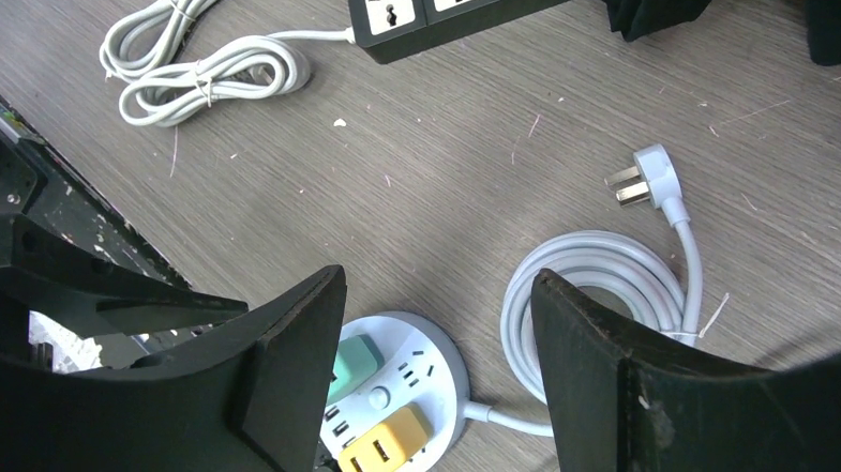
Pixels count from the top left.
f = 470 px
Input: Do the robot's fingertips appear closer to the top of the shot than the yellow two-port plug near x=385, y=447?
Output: Yes.
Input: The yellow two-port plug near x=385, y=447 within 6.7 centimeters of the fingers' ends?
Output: no
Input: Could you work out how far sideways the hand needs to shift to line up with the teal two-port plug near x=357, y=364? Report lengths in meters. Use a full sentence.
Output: For the fingers to line up with the teal two-port plug near x=357, y=364, the hand should shift 0.049 meters to the left.
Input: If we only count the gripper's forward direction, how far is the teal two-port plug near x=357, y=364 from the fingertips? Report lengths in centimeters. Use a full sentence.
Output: For the fingertips to be even with the teal two-port plug near x=357, y=364, the arm must advance 3.0 centimeters.
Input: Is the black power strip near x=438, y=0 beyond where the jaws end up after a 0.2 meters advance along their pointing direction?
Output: yes
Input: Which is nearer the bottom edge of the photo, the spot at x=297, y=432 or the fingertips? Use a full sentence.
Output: The spot at x=297, y=432 is closer to the bottom edge than the fingertips.
